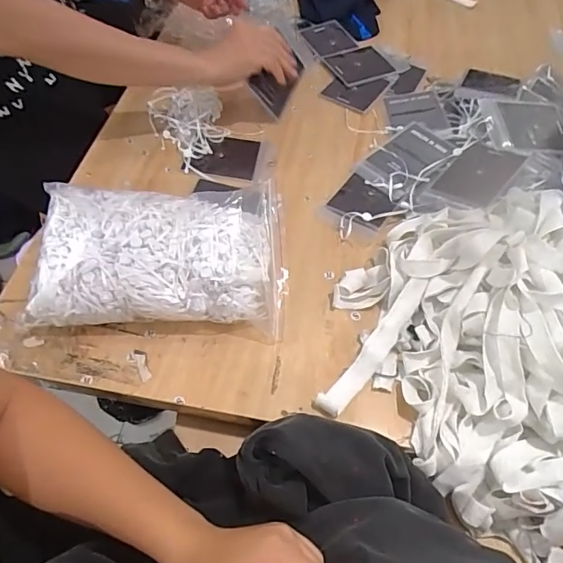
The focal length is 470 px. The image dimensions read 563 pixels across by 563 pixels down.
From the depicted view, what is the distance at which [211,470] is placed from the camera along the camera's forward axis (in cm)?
41.8

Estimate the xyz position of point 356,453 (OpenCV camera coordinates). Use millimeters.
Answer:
(65, 148, 403)

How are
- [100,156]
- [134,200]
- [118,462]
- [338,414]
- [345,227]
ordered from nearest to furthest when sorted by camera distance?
[118,462]
[338,414]
[134,200]
[345,227]
[100,156]

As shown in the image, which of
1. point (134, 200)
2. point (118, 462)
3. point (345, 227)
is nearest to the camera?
point (118, 462)

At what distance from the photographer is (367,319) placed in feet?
1.754

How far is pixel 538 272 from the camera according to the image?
1.474 ft

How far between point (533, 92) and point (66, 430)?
738 mm

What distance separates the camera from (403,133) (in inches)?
27.12

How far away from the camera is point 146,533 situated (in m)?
0.356

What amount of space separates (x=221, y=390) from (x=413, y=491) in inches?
7.96

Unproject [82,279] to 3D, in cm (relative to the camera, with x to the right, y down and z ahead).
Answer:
(-19.4, -0.2, 46.5)

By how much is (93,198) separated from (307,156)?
308 mm

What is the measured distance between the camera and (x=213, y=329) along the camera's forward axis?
508mm

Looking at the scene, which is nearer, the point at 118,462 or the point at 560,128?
the point at 118,462

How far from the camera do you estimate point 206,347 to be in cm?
50.1

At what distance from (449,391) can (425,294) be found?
106 mm

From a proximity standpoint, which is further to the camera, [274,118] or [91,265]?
[274,118]

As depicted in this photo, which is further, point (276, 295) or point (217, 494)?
point (276, 295)

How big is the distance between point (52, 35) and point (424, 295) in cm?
49.3

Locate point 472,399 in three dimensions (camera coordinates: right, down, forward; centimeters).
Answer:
(17.8, 11.0, 43.6)

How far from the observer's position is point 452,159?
2.135 ft

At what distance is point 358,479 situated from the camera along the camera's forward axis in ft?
1.291

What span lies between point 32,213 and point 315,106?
1084mm
